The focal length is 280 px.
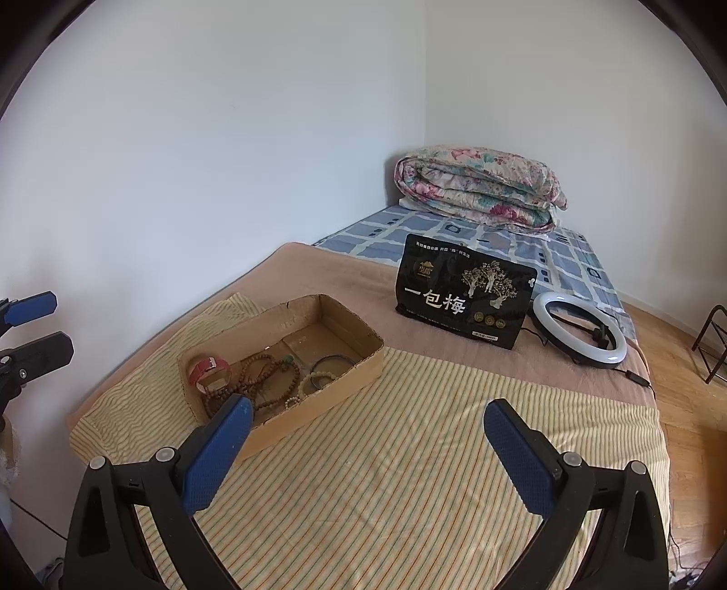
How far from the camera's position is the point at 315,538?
0.214 m

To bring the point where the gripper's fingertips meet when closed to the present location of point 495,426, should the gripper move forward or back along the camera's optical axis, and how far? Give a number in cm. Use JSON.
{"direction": "back", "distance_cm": 3.3}

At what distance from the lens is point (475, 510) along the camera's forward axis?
233mm

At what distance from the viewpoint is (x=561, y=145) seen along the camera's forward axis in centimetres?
100.5

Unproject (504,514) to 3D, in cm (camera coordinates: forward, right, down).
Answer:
(22.3, 15.3, 22.1)

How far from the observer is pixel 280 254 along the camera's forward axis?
707 mm

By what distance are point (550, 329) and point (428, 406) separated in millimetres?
290

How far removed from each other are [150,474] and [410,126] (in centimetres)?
152.0

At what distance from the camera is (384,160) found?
1.072 m

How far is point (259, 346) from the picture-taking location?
1.386ft

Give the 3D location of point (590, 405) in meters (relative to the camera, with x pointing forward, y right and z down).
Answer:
(0.323, 0.360, 0.144)

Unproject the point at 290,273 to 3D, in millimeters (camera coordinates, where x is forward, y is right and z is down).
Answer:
(646, -179, -99)

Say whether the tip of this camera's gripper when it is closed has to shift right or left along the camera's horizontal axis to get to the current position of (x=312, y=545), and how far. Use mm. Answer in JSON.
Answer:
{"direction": "left", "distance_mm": 54}

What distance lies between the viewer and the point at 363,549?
0.676 feet

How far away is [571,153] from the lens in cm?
99.3

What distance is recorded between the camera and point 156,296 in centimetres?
45.1

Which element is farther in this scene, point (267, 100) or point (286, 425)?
point (267, 100)

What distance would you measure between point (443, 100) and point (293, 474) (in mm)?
1734

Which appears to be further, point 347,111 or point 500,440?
point 347,111

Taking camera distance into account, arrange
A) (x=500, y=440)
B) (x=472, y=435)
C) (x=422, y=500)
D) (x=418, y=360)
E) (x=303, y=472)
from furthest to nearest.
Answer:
(x=418, y=360) > (x=472, y=435) > (x=303, y=472) > (x=422, y=500) > (x=500, y=440)

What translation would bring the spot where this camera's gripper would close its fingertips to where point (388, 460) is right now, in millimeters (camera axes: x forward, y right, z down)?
(162, 25, 131)

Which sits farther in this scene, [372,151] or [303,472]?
[372,151]

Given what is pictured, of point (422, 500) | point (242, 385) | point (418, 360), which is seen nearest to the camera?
point (422, 500)

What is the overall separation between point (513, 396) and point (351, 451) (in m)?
0.242

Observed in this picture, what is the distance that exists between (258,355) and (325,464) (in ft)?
0.695

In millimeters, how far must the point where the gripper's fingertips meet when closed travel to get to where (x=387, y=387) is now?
264

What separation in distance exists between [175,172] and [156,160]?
0.053 metres
